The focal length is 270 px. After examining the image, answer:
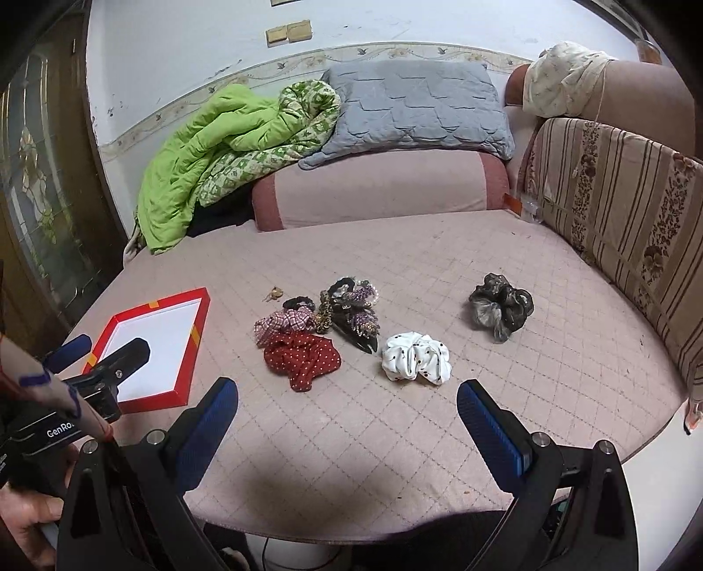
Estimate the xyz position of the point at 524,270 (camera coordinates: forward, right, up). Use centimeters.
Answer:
(44.0, 34.3, 6.5)

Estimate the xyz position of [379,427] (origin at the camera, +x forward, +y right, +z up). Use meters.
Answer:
(0.260, 0.034, -0.128)

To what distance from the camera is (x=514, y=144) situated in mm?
614

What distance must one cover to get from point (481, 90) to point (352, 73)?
41.7 cm

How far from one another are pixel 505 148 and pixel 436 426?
0.815 meters

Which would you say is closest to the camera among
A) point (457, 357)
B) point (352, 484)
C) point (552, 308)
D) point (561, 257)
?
point (352, 484)

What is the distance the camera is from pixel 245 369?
34.5 centimetres

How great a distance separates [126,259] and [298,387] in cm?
100.4

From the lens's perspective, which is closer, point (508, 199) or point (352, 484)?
point (352, 484)

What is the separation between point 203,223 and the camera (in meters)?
0.784

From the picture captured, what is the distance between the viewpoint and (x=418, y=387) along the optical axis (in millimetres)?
292

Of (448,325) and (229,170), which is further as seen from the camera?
(229,170)

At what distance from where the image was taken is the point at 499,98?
59.9 centimetres

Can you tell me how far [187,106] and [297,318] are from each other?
1092 mm

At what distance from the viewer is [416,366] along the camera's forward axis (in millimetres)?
270

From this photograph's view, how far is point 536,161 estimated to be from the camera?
0.550m

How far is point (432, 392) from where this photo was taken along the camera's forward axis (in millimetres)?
285
